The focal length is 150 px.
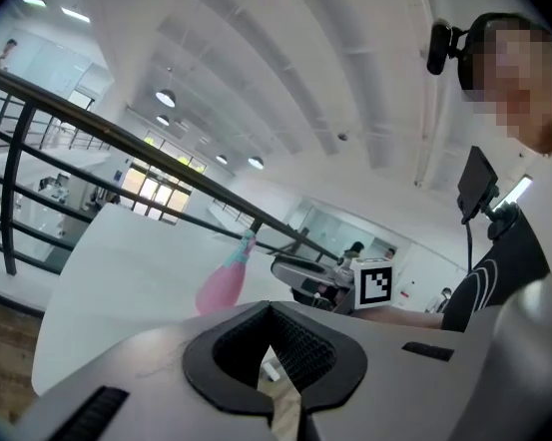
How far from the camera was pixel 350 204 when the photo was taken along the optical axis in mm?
4070

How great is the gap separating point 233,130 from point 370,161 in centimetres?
527.8

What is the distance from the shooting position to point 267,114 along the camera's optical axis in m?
4.324

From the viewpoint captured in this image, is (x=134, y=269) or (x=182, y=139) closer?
(x=134, y=269)

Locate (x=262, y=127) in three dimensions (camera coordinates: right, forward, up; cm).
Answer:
(-46.4, 499.9, 338.3)

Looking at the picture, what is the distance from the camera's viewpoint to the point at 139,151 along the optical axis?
47.5 centimetres

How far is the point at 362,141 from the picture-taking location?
3.214 m

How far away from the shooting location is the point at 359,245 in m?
3.138

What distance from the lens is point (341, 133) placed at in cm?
257.0

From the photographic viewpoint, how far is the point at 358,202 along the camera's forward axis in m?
3.959

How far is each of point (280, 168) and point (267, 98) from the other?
2.682 metres

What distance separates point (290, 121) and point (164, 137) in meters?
5.718

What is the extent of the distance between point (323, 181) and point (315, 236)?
248.5 cm

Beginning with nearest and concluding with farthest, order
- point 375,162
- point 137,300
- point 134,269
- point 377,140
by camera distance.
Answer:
point 137,300
point 134,269
point 377,140
point 375,162

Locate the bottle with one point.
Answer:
(220, 284)

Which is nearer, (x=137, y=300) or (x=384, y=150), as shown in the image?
(x=137, y=300)

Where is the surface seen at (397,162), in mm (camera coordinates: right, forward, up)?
(3101, 3200, 1512)

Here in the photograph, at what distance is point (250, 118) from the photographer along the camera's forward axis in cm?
473.0
